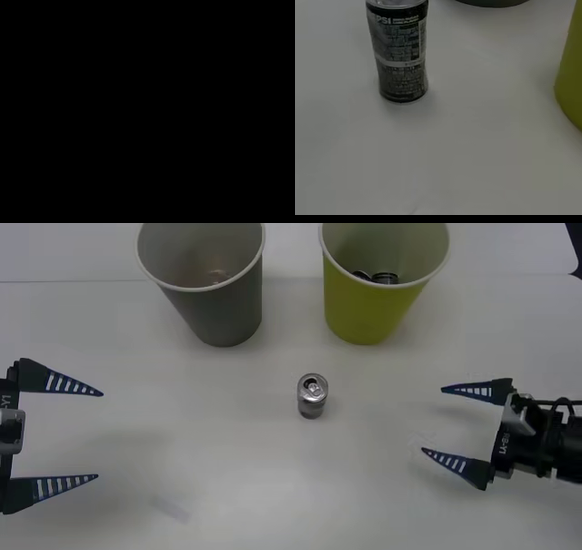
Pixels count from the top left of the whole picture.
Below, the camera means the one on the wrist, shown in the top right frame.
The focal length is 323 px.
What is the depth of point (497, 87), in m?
0.341
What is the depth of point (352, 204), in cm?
24.0
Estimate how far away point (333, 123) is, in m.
0.291
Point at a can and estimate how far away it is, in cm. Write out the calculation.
Location: (398, 40)
Opposite edges: (371, 39), (426, 39)
Apparent span = 426 - 371 = 55 px
Actual span ≈ 4.7 cm
Depth = focal length · actual span / apparent span = 323 · 4.7 / 55 = 27.6 cm
